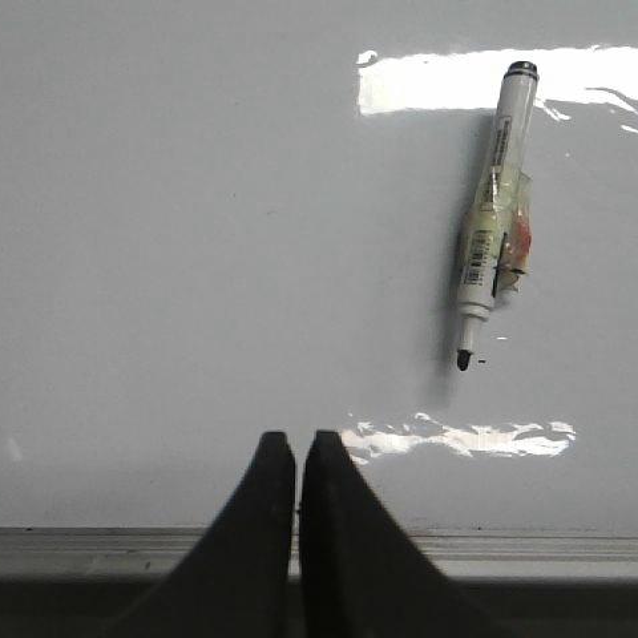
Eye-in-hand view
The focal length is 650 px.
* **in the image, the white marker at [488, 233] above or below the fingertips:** above
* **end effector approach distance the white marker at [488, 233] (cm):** 15.7
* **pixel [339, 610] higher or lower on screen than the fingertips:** lower
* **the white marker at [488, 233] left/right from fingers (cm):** right: 7.8
